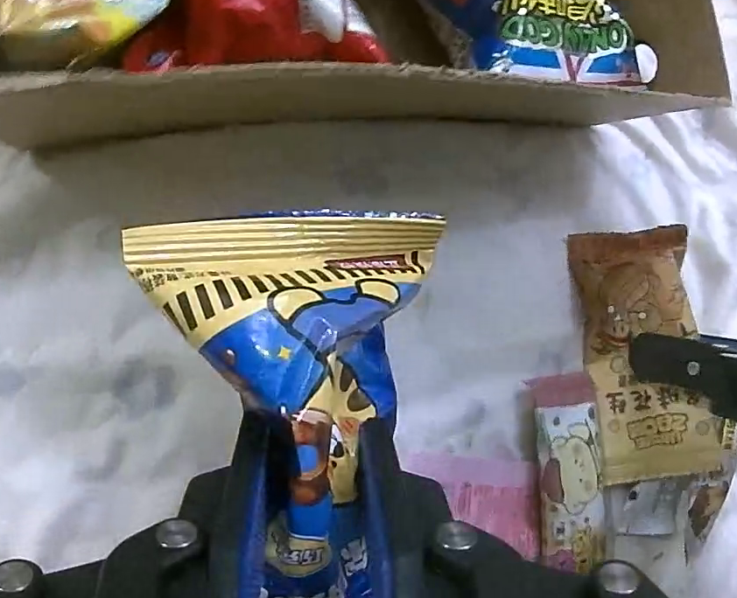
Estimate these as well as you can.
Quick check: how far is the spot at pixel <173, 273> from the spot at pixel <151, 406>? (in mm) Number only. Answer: 88
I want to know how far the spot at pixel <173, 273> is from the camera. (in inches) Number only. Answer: 3.8
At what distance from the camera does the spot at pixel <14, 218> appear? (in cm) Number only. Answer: 16.4
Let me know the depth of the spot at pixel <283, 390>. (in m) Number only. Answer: 0.095
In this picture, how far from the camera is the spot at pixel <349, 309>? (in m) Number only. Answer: 0.111
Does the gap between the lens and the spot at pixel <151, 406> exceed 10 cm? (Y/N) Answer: Y
